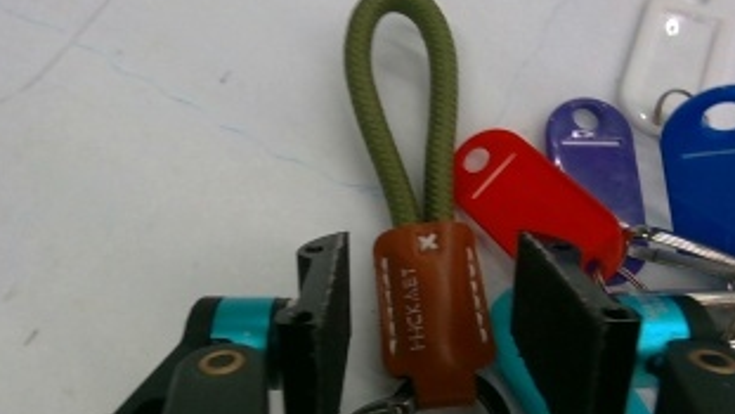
Prompt: Is the width of the tan leather charm @ x=438, y=344 above 4.7 centimetres?
Response: No

Prompt: What's the span of the tan leather charm @ x=438, y=344 along its longest direction? (in centimetres)
Response: About 4.0 centimetres

